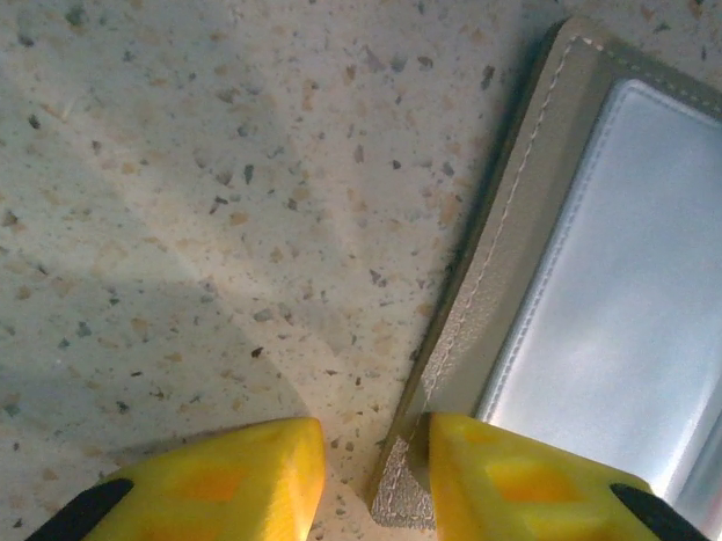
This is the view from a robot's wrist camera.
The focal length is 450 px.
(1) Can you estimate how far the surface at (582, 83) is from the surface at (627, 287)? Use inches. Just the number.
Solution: 1.6
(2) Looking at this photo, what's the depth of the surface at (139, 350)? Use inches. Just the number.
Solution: 3.0
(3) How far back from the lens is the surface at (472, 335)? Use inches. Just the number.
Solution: 3.5
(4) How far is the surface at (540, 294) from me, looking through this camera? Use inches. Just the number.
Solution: 3.5
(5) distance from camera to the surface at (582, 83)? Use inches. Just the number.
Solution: 3.2
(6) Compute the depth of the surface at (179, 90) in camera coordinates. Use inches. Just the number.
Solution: 2.7
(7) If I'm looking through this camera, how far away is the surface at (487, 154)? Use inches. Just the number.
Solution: 3.3
